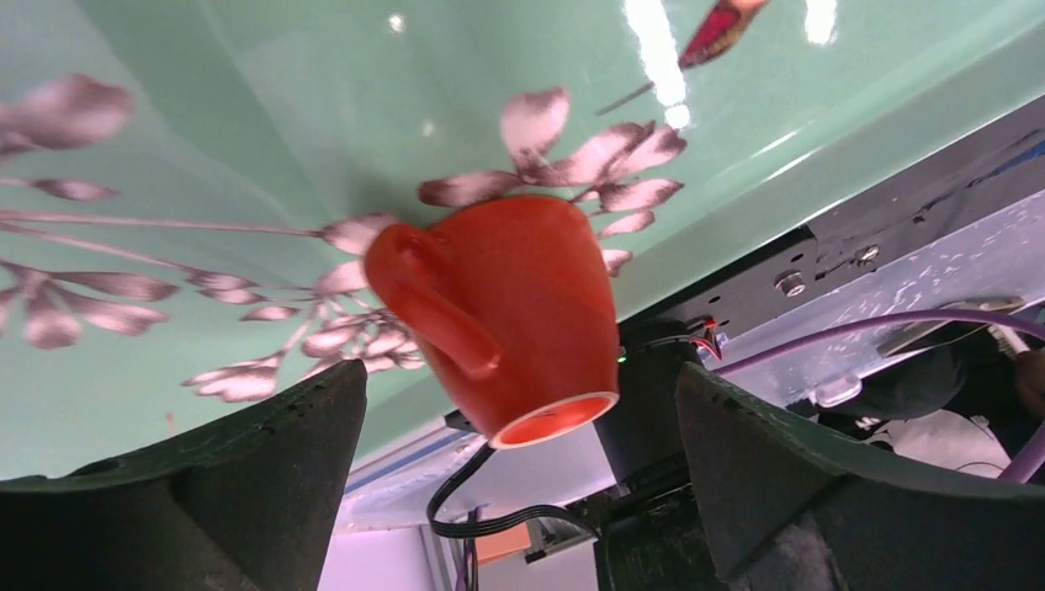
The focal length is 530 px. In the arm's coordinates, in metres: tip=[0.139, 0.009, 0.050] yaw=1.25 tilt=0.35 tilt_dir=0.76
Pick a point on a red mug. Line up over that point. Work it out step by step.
Red mug: pixel (491, 280)
Where the gripper would land: (480, 261)
Offset right in the picture ≈ -0.002 m
Offset up in the picture ≈ 0.026 m (as if seen from straight overhead; perspective puts the point's pixel below the landing spot)
Picture right, in the arm's axes = (cos(yaw), sin(yaw)) = (cos(1.25), sin(1.25)) = (0.315, 0.949)
Picture up, in the arm's axes = (-sin(yaw), cos(yaw)) = (-0.949, 0.315)
Move = offset right · picture right + offset up · picture up = -0.002 · (0.315, 0.949) + 0.026 · (-0.949, 0.315) = (-0.025, 0.006) m
Goal = tip + move = (0.139, 0.009) + (-0.025, 0.006) = (0.114, 0.015) m
Distance to move = √((-0.025)² + 0.006²) = 0.026 m
Already lined up (within 0.02 m)? 0.026 ≥ 0.02, so no
